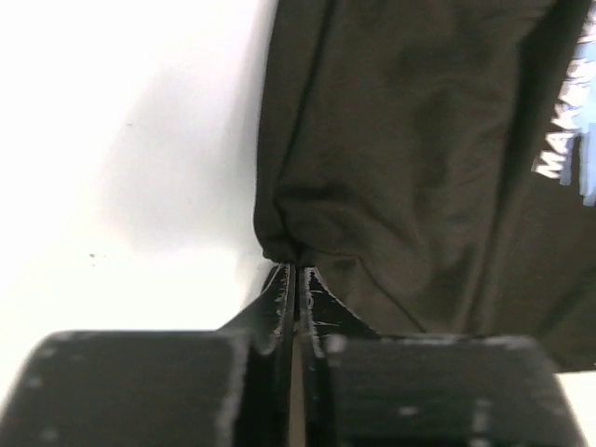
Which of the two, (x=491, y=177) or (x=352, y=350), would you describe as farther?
(x=491, y=177)

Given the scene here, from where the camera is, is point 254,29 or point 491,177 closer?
point 254,29

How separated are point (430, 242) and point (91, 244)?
0.155m

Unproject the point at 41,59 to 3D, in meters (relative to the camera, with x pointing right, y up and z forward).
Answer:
(-0.087, 0.054, 0.121)

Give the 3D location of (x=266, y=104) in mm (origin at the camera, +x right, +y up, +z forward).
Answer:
(-13, 46, 142)

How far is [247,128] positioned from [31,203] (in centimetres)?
8.5

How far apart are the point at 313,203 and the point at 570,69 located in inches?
5.42

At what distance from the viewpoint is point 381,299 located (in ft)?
0.613

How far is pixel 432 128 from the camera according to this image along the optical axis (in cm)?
16.5

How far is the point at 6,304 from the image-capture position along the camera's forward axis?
139mm

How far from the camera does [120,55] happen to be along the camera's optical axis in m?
0.126

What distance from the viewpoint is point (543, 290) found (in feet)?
0.712

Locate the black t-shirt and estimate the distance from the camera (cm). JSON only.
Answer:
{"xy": [400, 140], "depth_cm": 16.3}

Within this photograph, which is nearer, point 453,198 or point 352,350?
point 352,350

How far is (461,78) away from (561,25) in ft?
0.170

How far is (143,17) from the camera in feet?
0.411

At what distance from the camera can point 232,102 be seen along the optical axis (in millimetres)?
141

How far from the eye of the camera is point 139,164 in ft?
0.454
